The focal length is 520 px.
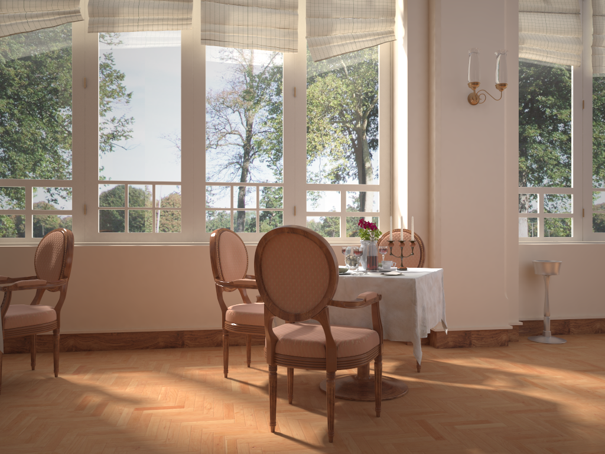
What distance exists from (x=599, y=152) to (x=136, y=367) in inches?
174

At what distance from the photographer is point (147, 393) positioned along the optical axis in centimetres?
293

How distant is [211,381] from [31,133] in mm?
2452

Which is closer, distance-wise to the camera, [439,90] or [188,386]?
[188,386]

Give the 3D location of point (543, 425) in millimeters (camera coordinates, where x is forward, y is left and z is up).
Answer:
(2437, -1122, -895)

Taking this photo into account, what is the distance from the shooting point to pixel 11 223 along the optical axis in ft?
13.3

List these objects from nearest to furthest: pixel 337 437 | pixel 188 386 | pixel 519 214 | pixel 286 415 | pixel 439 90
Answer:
pixel 337 437, pixel 286 415, pixel 188 386, pixel 439 90, pixel 519 214

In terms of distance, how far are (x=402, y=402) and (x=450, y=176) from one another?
1.98 meters

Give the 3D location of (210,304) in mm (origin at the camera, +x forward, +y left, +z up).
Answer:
(4129, 729, -557)

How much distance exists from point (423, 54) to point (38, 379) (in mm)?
3623

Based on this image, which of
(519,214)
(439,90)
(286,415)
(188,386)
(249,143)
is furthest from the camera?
(519,214)

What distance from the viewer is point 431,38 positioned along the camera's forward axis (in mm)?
4174

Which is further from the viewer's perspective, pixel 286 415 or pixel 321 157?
pixel 321 157

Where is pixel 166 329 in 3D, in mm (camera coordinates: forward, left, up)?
(4058, 1055, -745)

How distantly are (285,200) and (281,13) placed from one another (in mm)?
1485

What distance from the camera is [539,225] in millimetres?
4754

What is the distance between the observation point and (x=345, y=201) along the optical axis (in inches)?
176

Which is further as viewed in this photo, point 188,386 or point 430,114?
point 430,114

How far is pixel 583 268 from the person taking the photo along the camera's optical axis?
466 centimetres

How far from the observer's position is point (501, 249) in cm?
415

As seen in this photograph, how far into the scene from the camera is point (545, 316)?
173 inches

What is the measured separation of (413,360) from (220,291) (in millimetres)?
1459

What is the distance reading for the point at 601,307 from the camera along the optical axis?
469 centimetres
